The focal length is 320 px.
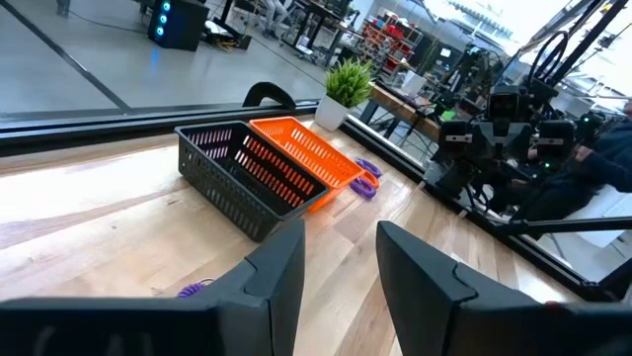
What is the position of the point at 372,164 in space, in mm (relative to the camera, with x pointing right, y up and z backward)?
(119, 37, -707)

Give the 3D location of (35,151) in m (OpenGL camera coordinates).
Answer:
(-0.263, 0.027, -0.293)

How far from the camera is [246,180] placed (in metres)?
0.417

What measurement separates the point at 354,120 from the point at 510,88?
1.254 feet

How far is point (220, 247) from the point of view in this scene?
307mm

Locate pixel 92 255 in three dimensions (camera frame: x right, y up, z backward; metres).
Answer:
(-0.171, -0.056, -0.239)

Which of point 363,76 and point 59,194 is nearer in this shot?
point 59,194

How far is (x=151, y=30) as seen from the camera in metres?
2.974

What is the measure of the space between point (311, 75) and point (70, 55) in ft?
9.660

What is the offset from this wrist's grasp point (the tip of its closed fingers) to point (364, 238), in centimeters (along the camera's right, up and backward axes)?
(5.4, -6.0, -33.2)

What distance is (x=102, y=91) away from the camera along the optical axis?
1943mm

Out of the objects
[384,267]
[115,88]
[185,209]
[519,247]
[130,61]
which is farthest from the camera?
[130,61]

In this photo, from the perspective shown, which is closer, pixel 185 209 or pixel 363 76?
pixel 185 209

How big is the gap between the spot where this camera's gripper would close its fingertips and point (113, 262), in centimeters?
21.9

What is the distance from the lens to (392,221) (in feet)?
1.727

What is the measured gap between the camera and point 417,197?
2.191ft

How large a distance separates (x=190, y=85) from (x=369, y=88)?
227.2cm

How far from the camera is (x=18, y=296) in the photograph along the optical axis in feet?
0.646

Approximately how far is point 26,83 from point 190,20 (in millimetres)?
1774

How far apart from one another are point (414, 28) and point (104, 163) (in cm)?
370.4

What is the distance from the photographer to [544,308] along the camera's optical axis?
41 mm

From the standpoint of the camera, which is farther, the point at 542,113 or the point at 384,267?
the point at 542,113

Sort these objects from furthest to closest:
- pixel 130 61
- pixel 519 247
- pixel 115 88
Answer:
pixel 130 61
pixel 115 88
pixel 519 247

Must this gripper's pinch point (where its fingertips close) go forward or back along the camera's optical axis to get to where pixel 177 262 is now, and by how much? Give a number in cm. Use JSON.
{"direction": "forward", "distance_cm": 16.0}

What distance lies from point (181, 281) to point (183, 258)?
0.079ft

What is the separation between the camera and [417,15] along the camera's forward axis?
11.579ft

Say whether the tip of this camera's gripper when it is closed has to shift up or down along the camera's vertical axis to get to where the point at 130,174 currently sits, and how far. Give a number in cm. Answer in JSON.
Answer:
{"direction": "up", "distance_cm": 2.6}
